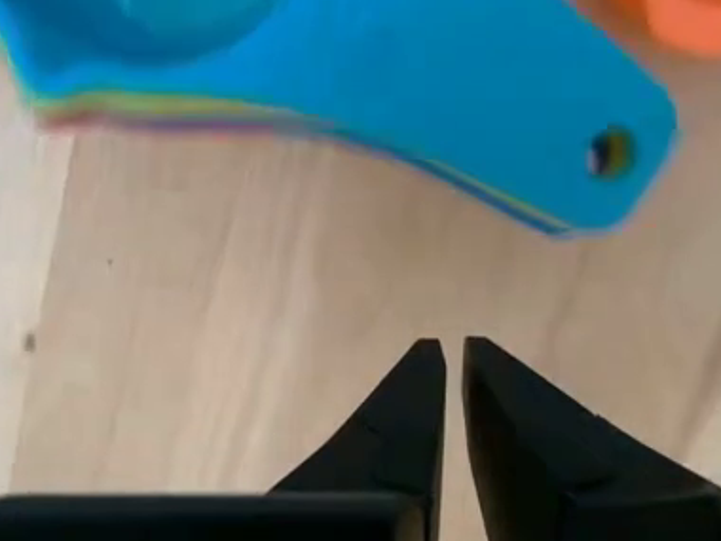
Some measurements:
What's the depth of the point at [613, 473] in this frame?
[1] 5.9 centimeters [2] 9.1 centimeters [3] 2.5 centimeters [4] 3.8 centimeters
1
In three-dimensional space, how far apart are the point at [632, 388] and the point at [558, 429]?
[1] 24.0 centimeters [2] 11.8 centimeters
2
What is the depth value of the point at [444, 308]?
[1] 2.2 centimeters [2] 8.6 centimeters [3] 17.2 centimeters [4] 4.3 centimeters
3
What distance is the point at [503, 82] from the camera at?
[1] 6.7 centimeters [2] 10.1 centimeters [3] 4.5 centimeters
2
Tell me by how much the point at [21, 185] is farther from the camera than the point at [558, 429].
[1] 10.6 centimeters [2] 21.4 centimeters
1
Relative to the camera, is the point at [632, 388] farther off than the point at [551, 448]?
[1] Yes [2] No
1
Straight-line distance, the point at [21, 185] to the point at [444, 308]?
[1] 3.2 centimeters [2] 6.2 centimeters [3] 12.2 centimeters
3
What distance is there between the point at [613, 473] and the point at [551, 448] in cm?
0.7 centimeters
